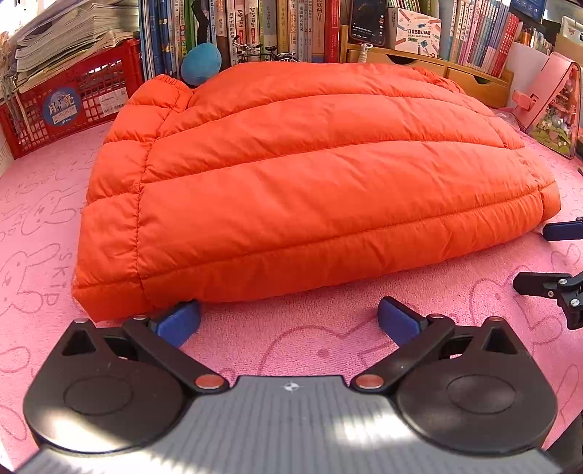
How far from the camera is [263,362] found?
14.3cm

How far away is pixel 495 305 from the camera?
0.160 metres

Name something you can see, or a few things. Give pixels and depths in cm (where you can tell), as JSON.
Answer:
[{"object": "red lattice crate", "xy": [73, 106]}, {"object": "plain bright orange quilted jacket", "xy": [277, 175], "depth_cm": 14.8}, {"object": "blue plush ball", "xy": [200, 62], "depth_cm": 36.4}, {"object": "pink cloth", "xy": [299, 343], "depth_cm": 15.1}]

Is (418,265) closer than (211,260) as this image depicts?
No

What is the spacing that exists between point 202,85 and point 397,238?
244 millimetres

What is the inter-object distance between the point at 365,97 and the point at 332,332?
170mm

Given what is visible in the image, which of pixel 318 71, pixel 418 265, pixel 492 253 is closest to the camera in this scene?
pixel 418 265

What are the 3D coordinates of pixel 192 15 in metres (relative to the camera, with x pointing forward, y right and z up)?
(0.324, -0.168, 0.374)

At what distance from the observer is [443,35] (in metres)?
0.414

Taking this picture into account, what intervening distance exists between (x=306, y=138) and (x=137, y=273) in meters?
0.126

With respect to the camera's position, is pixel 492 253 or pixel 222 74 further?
pixel 222 74

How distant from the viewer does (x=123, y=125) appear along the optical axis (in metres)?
0.176

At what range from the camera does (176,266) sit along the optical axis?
13.2cm

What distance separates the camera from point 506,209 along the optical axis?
0.163m

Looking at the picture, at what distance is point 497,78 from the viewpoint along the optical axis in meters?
0.477

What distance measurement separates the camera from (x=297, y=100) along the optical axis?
183 millimetres

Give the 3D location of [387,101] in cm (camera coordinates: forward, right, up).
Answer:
(18.2, 7.4, 10.3)

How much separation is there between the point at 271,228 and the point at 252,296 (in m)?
0.043
